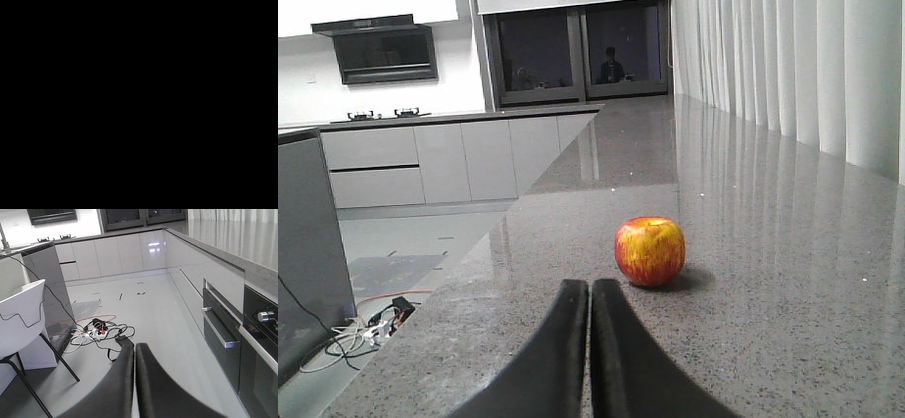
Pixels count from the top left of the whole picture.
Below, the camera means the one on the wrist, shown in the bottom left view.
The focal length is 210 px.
From this vantage point, how far off is the white chair seen at (21, 314)?
(A) 1.10 m
(B) 0.64 m
(C) 0.37 m
=> A
Between point (55, 411) and the white chair seen at (21, 314), what's the distance?
(A) 0.65 m
(B) 0.38 m
=> A
Checking: how far is the plain dark grey cabinet seen at (48, 293) from my camera right now?
(A) 3.79 m
(B) 1.79 m
=> B
Which object lies further away from the lens, point (104, 284) or point (54, 291)?
(A) point (104, 284)
(B) point (54, 291)
=> A
Which sits in front relative to the camera, point (206, 250) or point (125, 234)?
(A) point (206, 250)
(B) point (125, 234)
=> A
What's the depth of point (128, 360) in this frame?
(A) 0.44 m
(B) 0.10 m
(C) 0.16 m
(D) 0.27 m
=> B
I'd like the distance from the camera to point (55, 411).
(A) 0.61 m
(B) 1.32 m
=> B
Find the distance between point (28, 259) and the camera.
(A) 2.59 m
(B) 0.53 m
(C) 1.53 m
(D) 0.90 m
=> C
